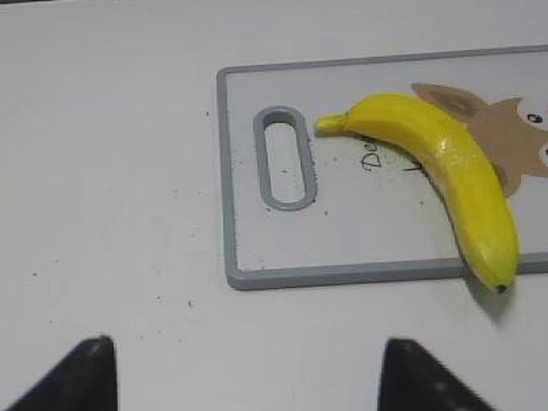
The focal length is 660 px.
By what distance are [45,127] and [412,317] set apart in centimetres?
32.5

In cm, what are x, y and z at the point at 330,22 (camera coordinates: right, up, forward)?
(5.3, 17.2, 63.3)

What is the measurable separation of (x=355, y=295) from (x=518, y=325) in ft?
0.321

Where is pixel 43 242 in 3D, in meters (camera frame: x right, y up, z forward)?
(-0.160, -0.026, 0.455)

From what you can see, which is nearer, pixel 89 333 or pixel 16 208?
pixel 89 333

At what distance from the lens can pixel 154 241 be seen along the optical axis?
0.456m

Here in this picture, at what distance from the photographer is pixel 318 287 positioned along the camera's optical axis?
1.424 feet

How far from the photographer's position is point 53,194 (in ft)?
1.597

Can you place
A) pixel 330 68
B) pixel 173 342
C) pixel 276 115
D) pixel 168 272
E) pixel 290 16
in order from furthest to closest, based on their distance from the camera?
pixel 290 16 → pixel 330 68 → pixel 276 115 → pixel 168 272 → pixel 173 342

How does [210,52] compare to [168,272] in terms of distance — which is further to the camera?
[210,52]

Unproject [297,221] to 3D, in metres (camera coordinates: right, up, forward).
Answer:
(0.016, -0.011, 0.465)

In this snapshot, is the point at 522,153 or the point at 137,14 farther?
the point at 137,14

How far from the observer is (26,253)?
0.449m

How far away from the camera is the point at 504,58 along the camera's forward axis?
58.7cm

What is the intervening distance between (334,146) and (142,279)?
0.181 meters

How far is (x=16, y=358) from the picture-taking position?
1.298 feet

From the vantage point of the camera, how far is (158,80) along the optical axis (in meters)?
0.578

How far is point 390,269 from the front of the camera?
0.433 meters

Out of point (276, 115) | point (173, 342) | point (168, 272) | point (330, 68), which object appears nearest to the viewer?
point (173, 342)

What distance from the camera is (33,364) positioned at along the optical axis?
39.3 centimetres

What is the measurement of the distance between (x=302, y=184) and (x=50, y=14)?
338 millimetres

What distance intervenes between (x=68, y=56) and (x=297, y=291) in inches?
12.93

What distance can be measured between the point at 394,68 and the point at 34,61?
12.69 inches
